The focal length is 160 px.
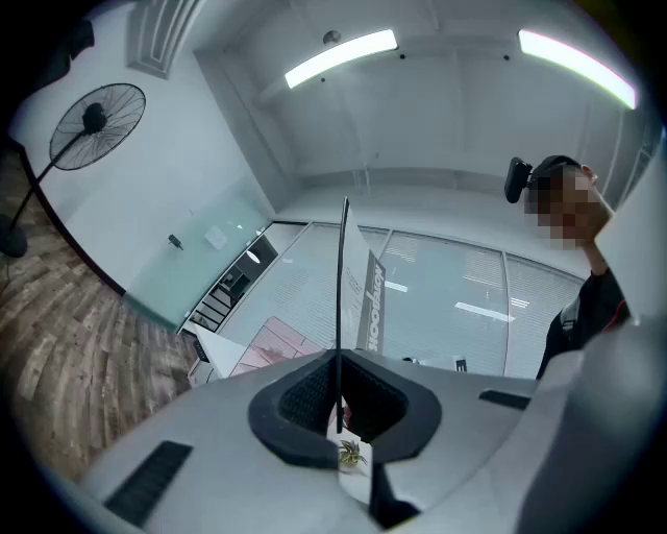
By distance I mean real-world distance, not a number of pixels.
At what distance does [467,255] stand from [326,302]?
4.027 feet

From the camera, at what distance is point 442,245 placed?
1218 millimetres

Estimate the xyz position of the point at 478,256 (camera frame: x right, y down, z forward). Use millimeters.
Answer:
(1174, -108, 1026)

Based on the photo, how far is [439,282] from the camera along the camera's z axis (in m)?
1.03

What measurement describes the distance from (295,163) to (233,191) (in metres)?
1.31

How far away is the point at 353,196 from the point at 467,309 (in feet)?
6.42

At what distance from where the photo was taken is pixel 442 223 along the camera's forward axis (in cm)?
133.5

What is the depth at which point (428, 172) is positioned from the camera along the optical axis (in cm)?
163.4

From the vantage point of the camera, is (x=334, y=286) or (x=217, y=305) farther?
(x=217, y=305)

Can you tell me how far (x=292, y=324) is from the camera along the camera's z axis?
1170mm

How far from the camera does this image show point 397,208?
1.68 m

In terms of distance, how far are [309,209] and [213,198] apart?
4.503 feet

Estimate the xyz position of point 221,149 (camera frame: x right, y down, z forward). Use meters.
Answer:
(-1.582, -1.660, 1.580)

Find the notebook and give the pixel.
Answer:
[368,302]

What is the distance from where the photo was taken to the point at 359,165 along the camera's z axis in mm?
2082

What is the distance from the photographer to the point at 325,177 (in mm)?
2489

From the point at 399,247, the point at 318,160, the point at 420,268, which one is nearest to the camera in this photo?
the point at 420,268

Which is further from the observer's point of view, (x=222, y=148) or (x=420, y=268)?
(x=222, y=148)
